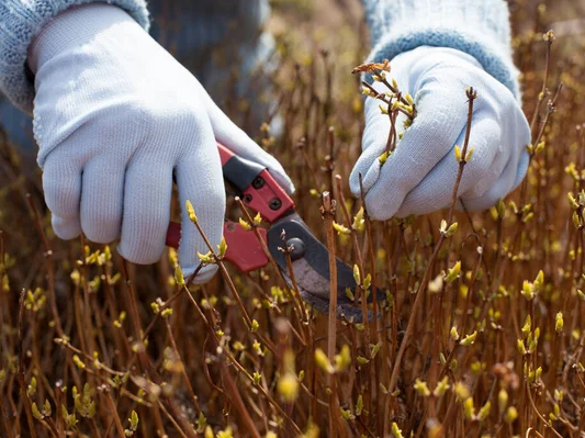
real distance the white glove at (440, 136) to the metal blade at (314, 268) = 9.5 cm
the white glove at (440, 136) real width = 9.4 cm
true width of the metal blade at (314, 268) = 2.5 cm
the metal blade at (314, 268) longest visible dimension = 7.0 cm
